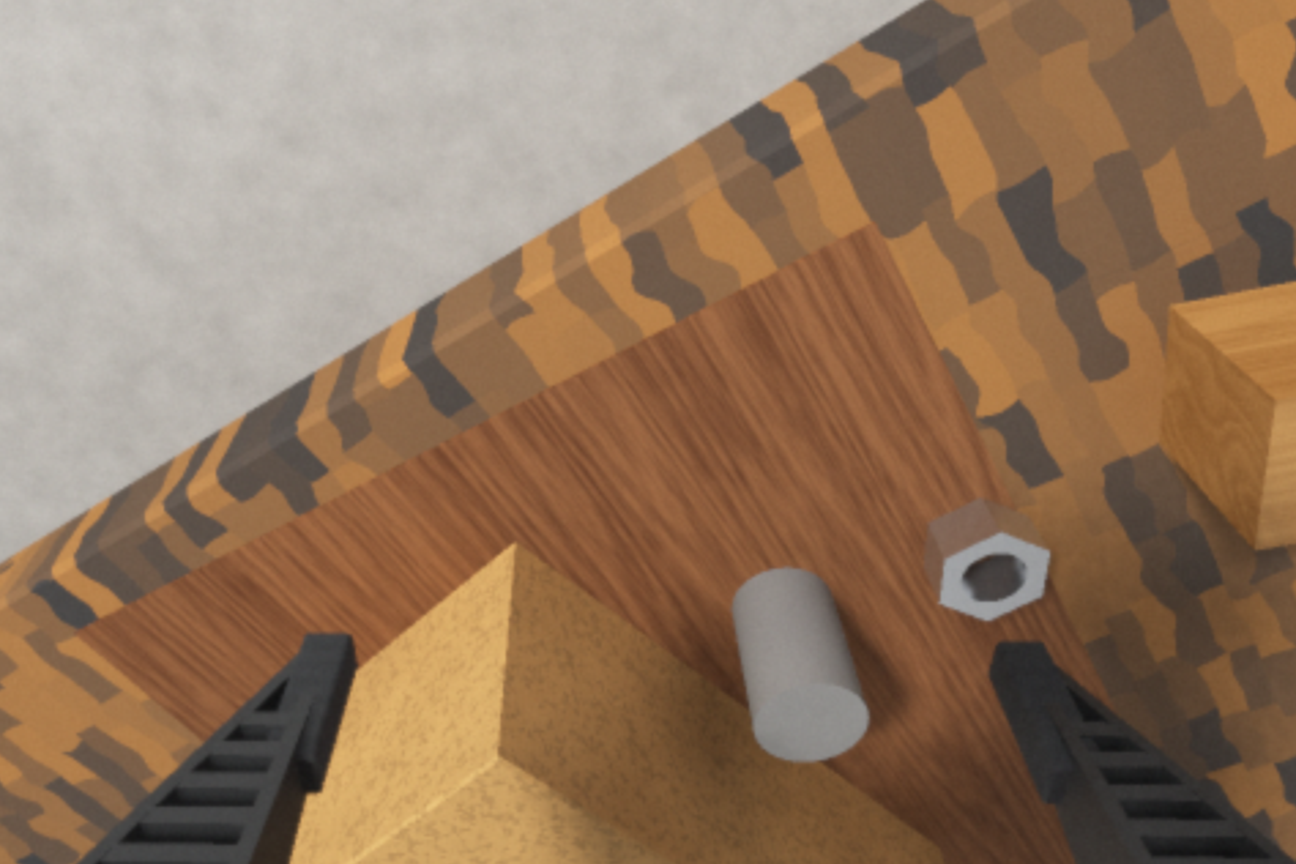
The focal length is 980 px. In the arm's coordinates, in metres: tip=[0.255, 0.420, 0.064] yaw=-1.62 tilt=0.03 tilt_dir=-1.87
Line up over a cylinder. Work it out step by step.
Cylinder: at (797, 665)
Where the gripper would land: (636, 316)
Gap right in the picture ≈ 0.039 m
Gap up in the picture ≈ -0.076 m
Picture right, in the arm's axes = (cos(yaw), sin(yaw)) = (cos(-1.62), sin(-1.62)) = (-0.049, -0.999)
Picture up, in the arm's axes = (-sin(yaw), cos(yaw)) = (0.999, -0.049)
Move = gap right × picture right + gap up × picture up = 0.039 × (-0.049, -0.999) + (-0.076) × (0.999, -0.049) = (-0.078, -0.035) m
Goal = tip + move = (0.255, 0.420) + (-0.078, -0.035) = (0.177, 0.385) m
Length of the move = √((-0.078)² + (-0.035)²) = 0.085 m
Lined up already (within 0.02 m)? 0.085 ≥ 0.02, so no
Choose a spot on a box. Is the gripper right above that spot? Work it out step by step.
Box: at (594, 816)
Where the gripper would land: (636, 316)
Gap right in the picture ≈ -0.010 m
Gap up in the picture ≈ -0.085 m
Picture right, in the arm's axes = (cos(yaw), sin(yaw)) = (cos(-1.62), sin(-1.62)) = (-0.049, -0.999)
Picture up, in the arm's axes = (-sin(yaw), cos(yaw)) = (0.999, -0.049)
Move = gap right × picture right + gap up × picture up = -0.010 × (-0.049, -0.999) + (-0.085) × (0.999, -0.049) = (-0.084, 0.014) m
Goal = tip + move = (0.255, 0.420) + (-0.084, 0.014) = (0.171, 0.434) m
Length of the move = √((-0.084)² + 0.014²) = 0.085 m
Lined up (within 0.02 m)? 0.085 ≥ 0.02, so no
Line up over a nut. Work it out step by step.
Nut: at (991, 575)
Where the gripper would land: (636, 316)
Gap right in the picture ≈ 0.094 m
Gap up in the picture ≈ -0.073 m
Picture right, in the arm's axes = (cos(yaw), sin(yaw)) = (cos(-1.62), sin(-1.62)) = (-0.049, -0.999)
Picture up, in the arm's axes = (-sin(yaw), cos(yaw)) = (0.999, -0.049)
Move = gap right × picture right + gap up × picture up = 0.094 × (-0.049, -0.999) + (-0.073) × (0.999, -0.049) = (-0.078, -0.090) m
Goal = tip + move = (0.255, 0.420) + (-0.078, -0.090) = (0.177, 0.330) m
Length of the move = √((-0.078)² + (-0.090)²) = 0.119 m
Lined up already (within 0.02 m)? 0.119 ≥ 0.02, so no
